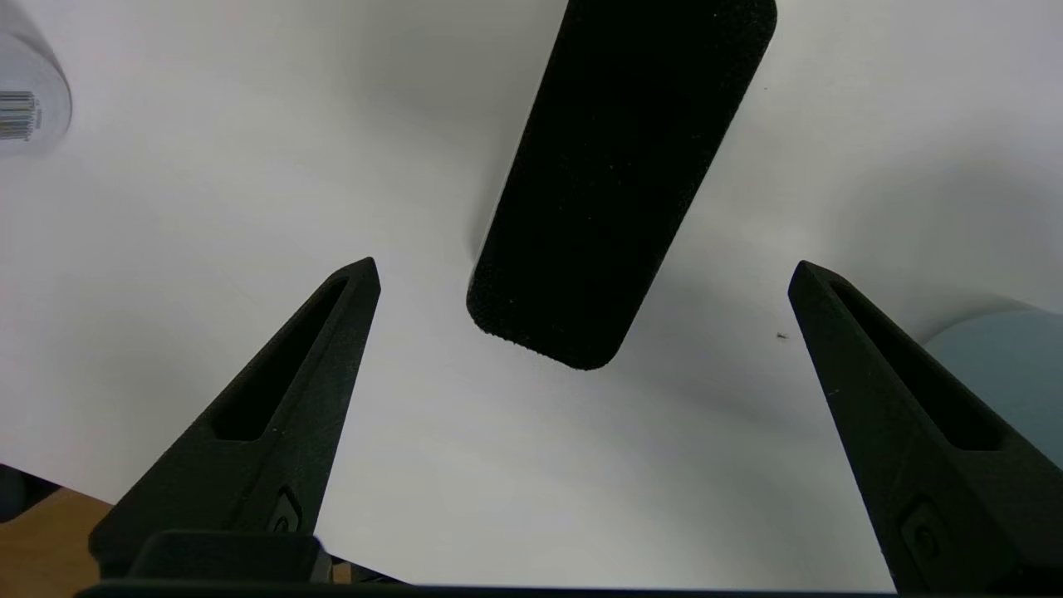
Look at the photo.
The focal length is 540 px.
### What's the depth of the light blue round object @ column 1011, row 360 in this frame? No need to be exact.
It's roughly 187 millimetres from the lens.

